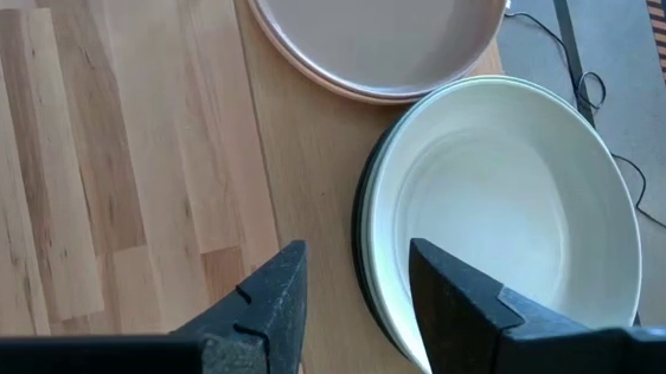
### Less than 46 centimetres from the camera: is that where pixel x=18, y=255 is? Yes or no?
yes

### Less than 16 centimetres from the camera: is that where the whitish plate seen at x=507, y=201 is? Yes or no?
no

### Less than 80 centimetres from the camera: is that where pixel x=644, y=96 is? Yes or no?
no

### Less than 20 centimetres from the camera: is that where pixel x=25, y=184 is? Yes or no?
no

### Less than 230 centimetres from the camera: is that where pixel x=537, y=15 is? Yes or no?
yes

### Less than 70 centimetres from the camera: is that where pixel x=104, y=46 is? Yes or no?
yes

